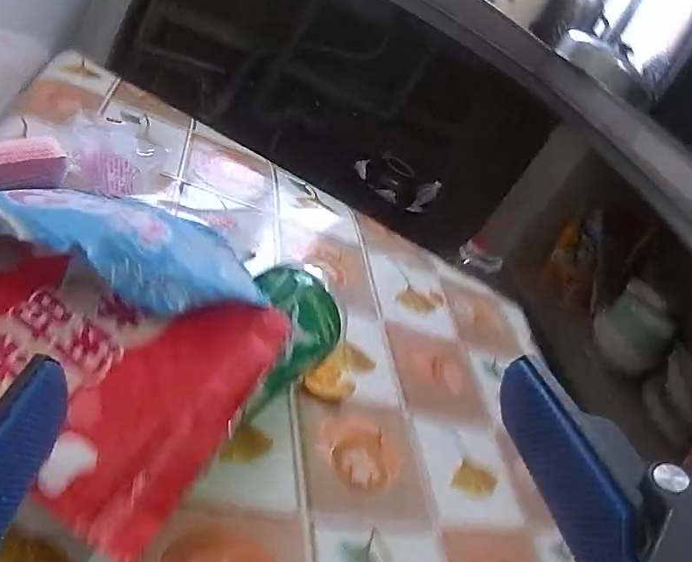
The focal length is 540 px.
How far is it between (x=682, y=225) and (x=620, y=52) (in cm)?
50.1

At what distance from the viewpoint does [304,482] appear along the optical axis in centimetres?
30.8

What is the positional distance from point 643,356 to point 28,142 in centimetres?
109.3

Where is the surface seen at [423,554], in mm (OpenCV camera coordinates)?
(54, 176, 312)

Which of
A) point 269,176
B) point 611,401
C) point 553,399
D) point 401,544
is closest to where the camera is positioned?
point 553,399

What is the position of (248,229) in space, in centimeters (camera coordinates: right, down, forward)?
(-8.7, -4.5, 46.9)

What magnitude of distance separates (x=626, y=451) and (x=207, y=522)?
8.92 inches

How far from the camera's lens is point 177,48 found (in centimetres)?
135.8

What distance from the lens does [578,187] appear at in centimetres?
112.0

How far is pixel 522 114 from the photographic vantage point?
4.325 feet

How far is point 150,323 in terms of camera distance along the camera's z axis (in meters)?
0.215

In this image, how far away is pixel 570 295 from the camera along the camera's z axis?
112.9 cm

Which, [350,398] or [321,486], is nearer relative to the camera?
[321,486]

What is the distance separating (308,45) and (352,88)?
0.176 m

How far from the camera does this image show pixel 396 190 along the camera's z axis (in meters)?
1.341

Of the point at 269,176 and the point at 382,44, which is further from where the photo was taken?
the point at 382,44

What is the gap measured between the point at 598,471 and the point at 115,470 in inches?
6.03

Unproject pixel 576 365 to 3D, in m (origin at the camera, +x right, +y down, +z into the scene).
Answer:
(0.465, 0.179, 1.007)

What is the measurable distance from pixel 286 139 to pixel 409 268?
1.008 m

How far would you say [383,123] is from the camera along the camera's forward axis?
148.7cm

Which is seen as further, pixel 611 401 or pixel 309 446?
pixel 611 401

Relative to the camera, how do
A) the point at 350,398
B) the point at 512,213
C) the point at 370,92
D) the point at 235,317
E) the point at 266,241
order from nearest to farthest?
the point at 235,317
the point at 350,398
the point at 266,241
the point at 512,213
the point at 370,92

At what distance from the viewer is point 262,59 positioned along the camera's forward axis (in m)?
1.368
